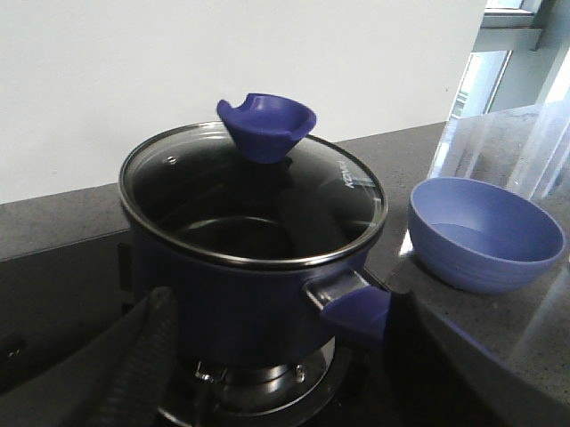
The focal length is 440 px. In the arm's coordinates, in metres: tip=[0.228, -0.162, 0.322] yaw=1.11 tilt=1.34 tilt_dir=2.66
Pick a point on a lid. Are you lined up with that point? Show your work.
Lid: pixel (309, 208)
Going straight down, the gripper lands: below the picture
Error right in the picture ≈ 0.021 m
Error up in the picture ≈ 0.130 m
Picture right, in the arm's axes = (cos(yaw), sin(yaw)) = (cos(1.11), sin(1.11)) = (0.445, 0.896)
Picture up, in the arm's axes = (-sin(yaw), cos(yaw)) = (-0.896, 0.445)
Move = error right × picture right + error up × picture up = 0.021 × (0.445, 0.896) + 0.130 × (-0.896, 0.445) = (-0.107, 0.077) m
New position = tip + move = (0.228, -0.162) + (-0.107, 0.077) = (0.121, -0.085) m
Length of the move = √((-0.107)² + 0.077²) = 0.132 m
Lined up (within 0.02 m)? 0.132 ≥ 0.02, so no
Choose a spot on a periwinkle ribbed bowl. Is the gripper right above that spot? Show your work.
Periwinkle ribbed bowl: pixel (482, 237)
Going straight down, the gripper lands: below the picture
Error right in the picture ≈ 0.247 m
Error up in the picture ≈ 0.307 m
Picture right, in the arm's axes = (cos(yaw), sin(yaw)) = (cos(1.11), sin(1.11)) = (0.445, 0.896)
Picture up, in the arm's axes = (-sin(yaw), cos(yaw)) = (-0.896, 0.445)
Move = error right × picture right + error up × picture up = 0.247 × (0.445, 0.896) + 0.307 × (-0.896, 0.445) = (-0.165, 0.358) m
New position = tip + move = (0.228, -0.162) + (-0.165, 0.358) = (0.063, 0.196) m
Length of the move = √((-0.165)² + 0.358²) = 0.394 m
Lined up (within 0.02 m)? 0.394 ≥ 0.02, so no
